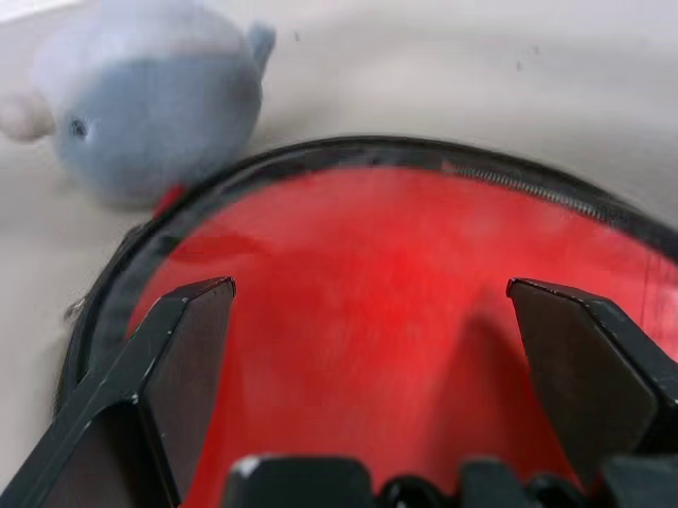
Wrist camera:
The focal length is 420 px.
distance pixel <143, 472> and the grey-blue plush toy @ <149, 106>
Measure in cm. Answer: 12.5 cm
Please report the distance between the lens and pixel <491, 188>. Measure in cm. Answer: 15.0 cm
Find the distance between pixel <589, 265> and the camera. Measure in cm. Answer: 12.4 cm
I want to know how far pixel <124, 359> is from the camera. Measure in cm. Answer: 6.4 cm
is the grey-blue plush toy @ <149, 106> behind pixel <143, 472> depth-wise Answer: Yes
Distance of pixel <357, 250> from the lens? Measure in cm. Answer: 13.1 cm
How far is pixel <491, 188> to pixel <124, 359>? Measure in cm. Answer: 13.0 cm
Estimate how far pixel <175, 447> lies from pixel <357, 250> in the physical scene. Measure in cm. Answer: 7.9 cm
